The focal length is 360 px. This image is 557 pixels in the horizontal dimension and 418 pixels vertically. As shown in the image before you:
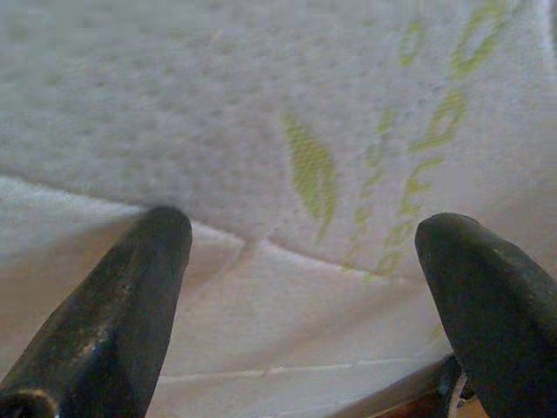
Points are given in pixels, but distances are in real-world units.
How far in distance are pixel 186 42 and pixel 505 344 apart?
85mm

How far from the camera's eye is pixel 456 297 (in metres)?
0.082

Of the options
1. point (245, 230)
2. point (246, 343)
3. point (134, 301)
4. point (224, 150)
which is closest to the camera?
point (134, 301)

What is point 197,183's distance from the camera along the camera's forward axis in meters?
0.095

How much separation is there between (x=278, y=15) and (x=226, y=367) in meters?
0.182

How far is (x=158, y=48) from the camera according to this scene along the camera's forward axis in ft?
0.227

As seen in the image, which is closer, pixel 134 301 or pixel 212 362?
pixel 134 301

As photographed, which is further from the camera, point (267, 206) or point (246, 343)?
point (246, 343)

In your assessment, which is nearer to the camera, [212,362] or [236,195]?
[236,195]

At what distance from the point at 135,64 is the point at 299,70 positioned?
0.119 feet

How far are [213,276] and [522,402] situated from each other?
0.306 feet

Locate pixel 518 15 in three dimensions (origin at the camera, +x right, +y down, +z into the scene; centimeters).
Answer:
(6.4, -5.2, 9.4)

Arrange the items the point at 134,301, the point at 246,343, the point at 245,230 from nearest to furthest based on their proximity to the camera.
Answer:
the point at 134,301, the point at 245,230, the point at 246,343

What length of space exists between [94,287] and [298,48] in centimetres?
6.5

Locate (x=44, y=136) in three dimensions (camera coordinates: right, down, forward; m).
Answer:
(-0.049, -0.015, 0.073)

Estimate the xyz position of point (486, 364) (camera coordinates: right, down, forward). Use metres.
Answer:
(0.043, 0.032, 0.071)

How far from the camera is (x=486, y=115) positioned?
11.7 cm

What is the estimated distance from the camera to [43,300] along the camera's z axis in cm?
10.5

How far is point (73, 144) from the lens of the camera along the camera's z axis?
0.076m

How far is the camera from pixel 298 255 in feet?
0.441

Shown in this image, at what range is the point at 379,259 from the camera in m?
0.159

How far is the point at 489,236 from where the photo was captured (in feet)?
0.252
